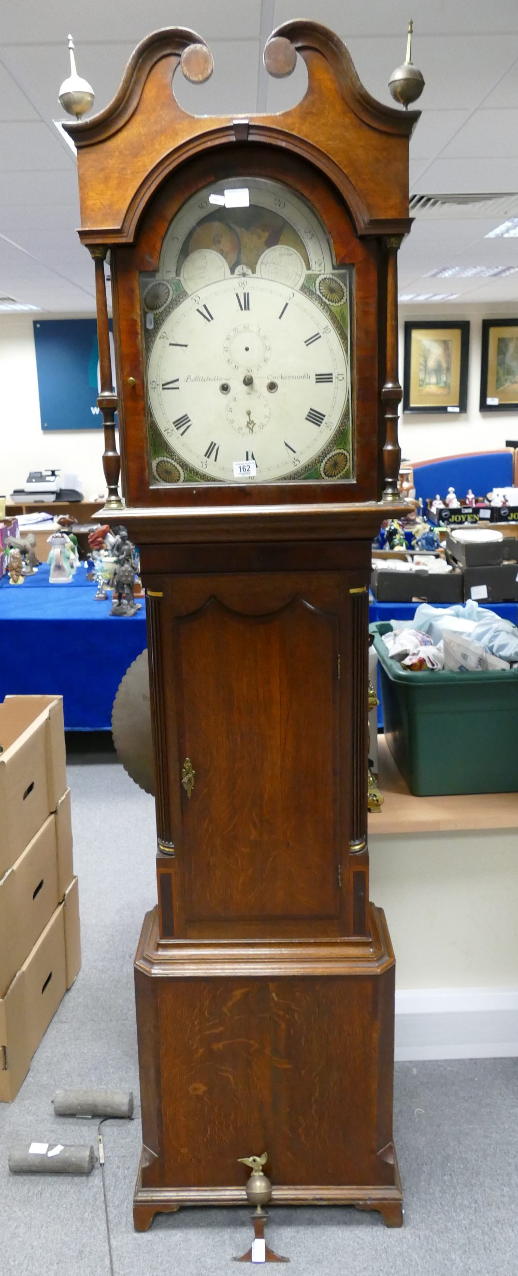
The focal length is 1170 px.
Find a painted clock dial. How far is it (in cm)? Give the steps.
Position in the image: (248, 344)
Edges: (243, 179), (250, 480)
Apparent span = √((250 − 243)² + (480 − 179)²) = 301 px
Actual span ≈ 49.9 cm
Depth = focal length × actual span / apparent span = 1170 × 49.9 / 301 = 194.0 cm
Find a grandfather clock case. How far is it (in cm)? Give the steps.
Position in the image: (255, 601)
Edges: (273, 39), (273, 1200)
Apparent span = 1200 − 39 = 1161 px
Actual span ≈ 204.5 cm
Depth = focal length × actual span / apparent span = 1170 × 204.5 / 1161 = 206.1 cm
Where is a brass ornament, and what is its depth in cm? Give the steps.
Position in the image: (259, 1215)
Edges: (255, 1156), (262, 1262)
Apparent span = √((262 − 255)² + (1262 − 1156)²) = 106 px
Actual span ≈ 20.6 cm
Depth = focal length × actual span / apparent span = 1170 × 20.6 / 106 = 227.4 cm
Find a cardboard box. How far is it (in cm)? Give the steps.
Position in the image: (416, 586)
Edges: (370, 584), (461, 587)
Apparent span = √((461 − 370)² + (587 − 584)²) = 91 px
Actual span ≈ 35.1 cm
Depth = focal length × actual span / apparent span = 1170 × 35.1 / 91 = 451.3 cm
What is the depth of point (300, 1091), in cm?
227.7
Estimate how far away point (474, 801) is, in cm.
268.8
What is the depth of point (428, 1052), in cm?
281.5
